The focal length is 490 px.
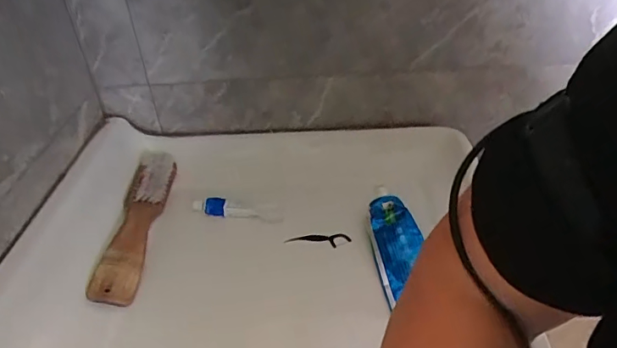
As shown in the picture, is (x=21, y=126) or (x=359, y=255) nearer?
(x=21, y=126)

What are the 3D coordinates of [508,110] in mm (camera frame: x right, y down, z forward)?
(259, -81, 628)

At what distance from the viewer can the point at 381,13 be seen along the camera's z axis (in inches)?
21.51

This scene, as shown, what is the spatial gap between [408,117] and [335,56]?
0.14 metres

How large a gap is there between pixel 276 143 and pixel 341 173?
0.09m

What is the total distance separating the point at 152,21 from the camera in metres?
0.52

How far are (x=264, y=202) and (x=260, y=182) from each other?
1.03 inches

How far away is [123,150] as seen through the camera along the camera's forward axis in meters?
0.59

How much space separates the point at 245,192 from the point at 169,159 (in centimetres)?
10.4

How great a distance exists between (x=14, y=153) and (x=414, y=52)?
0.44 meters

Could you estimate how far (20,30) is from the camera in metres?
0.46

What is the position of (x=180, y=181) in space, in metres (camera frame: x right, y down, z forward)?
(-0.154, 0.009, 0.583)

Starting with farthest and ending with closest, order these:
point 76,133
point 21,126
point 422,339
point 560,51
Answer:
1. point 560,51
2. point 76,133
3. point 21,126
4. point 422,339

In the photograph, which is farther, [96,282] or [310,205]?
[310,205]

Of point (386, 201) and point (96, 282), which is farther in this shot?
point (386, 201)

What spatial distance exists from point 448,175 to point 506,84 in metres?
0.14

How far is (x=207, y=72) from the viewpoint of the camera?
570 millimetres

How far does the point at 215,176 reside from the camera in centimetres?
58.2

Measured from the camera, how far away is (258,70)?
598 mm

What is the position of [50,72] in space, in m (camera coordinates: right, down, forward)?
(-0.262, -0.103, 0.494)

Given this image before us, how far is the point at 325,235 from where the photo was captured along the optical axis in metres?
0.55

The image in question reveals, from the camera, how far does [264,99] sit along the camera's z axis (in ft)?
1.98

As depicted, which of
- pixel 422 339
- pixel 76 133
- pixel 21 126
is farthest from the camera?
pixel 76 133
